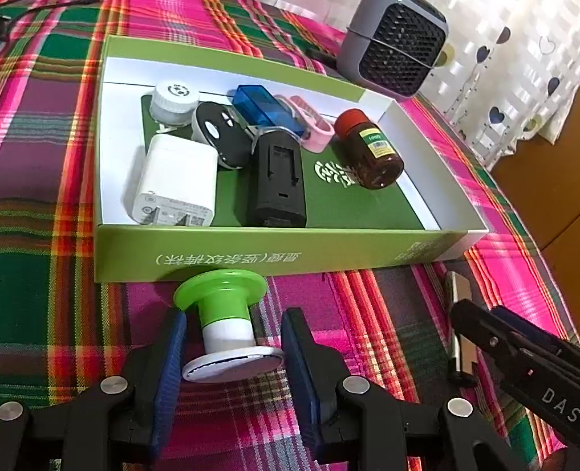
Distance of point 392,187 relative to point 406,277 in cm? Round it. Return JSON.
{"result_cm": 8}

Is point 498,133 set back farther from the camera than point 360,166? Return JSON.
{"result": true}

depth from camera for point 87,68
Use cm. Round it. Return JSON.
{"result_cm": 19}

Tell me the distance between the camera and point 392,187. Use cm. Round it. Return JSON.
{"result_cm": 26}

Taking depth into account, what's the distance between point 498,133 and point 87,68 in cm? Round it. Return JSON.
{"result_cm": 99}

Point 215,222 is how far from point 364,302 in cm? Round it. Return JSON.
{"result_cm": 9}

Depth estimate for point 406,277, please. Use cm. Round it. Return JSON.
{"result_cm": 21}

